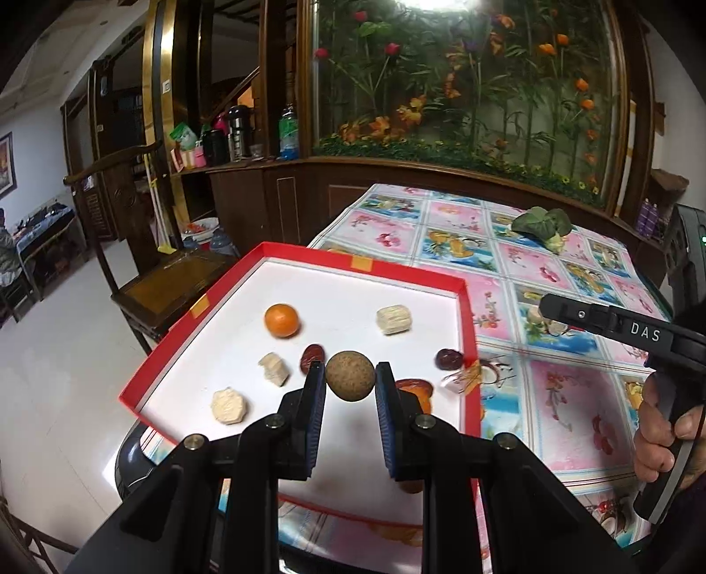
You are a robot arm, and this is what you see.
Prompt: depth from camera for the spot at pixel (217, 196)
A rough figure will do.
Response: Approximately 1.5 metres

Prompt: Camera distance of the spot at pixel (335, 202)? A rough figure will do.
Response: Approximately 1.4 metres

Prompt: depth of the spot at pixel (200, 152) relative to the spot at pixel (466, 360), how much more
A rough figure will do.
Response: Approximately 1.1 metres

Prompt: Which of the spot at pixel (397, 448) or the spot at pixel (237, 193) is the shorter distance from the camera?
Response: The spot at pixel (397, 448)

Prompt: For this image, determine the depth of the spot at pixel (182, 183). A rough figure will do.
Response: Approximately 1.6 metres

